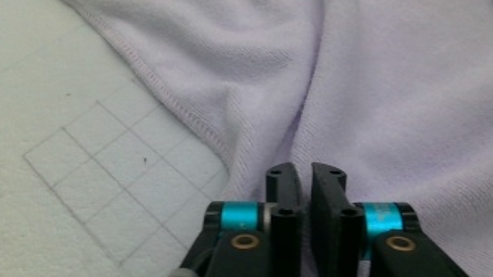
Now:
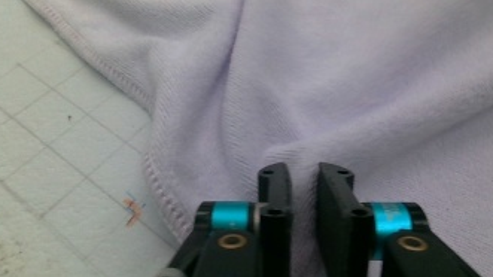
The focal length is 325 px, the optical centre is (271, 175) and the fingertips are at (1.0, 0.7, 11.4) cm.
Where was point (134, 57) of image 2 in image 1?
[211, 102]
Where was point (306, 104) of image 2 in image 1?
[376, 157]
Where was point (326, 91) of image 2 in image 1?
[398, 145]
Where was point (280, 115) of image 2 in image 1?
[351, 166]
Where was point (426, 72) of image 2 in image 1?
out of view
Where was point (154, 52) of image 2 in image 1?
[231, 100]
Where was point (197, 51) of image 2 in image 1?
[271, 97]
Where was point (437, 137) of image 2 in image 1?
out of view
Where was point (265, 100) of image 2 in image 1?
[336, 149]
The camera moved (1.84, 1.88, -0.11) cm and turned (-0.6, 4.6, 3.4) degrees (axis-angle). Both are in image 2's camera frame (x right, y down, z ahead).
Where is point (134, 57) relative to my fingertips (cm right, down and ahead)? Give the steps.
Same point in image 1: (211, 102)
Lens distortion: small
With the camera's turn undone = (211, 102) rotated by (0.6, -4.6, -3.4) degrees = (179, 102)
Disparity in x = 179 − 134 = 45 px
Pixels from centre = 179 − 271 = -92 px
Depth = (focal length × move right − pixels from centre × move ahead) / disparity = (325 × 1.84 − (-92) × (-0.11)) / 45 = (598 − 10.12) / 45 = 587.88 / 45 = 13.1 cm
Right of the camera = (x − centre x) × depth / focal length = (134 − 271) × 13.1 / 325 = -5.5 cm
Down from the camera = (y − centre y) × depth / focal length = (57 − 175) × 13.1 / 325 = -4.8 cm
Offset = (right, down, depth) − fingertips = (-5.5, -4.8, 13.1) − (1.0, 0.7, 11.4) = (-6.5, -5.5, 1.7) cm
Between the fingers? no
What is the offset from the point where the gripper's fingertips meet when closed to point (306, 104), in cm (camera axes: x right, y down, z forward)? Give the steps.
Same point in image 1: (376, 157)
Lens distortion: small
With the camera's turn undone = (376, 157) rotated by (0.6, -4.6, -3.4) degrees = (347, 149)
Disparity in y = 149 − 104 = 45 px
Pixels from centre = 149 − 175 = -26 px
Depth = (focal length × move down − pixels from centre × move ahead) / disparity = (325 × 1.88 − (-26) × (-0.11)) / 45 = (611 − 2.86) / 45 = 608.14 / 45 = 13.5 cm
Right of the camera = (x − centre x) × depth / focal length = (306 − 271) × 13.5 / 325 = 1.5 cm
Down from the camera = (y − centre y) × depth / focal length = (104 − 175) × 13.5 / 325 = -2.9 cm
Offset = (right, down, depth) − fingertips = (1.5, -2.9, 13.5) − (1.0, 0.7, 11.4) = (0.5, -3.6, 2.1) cm
Between the fingers? no
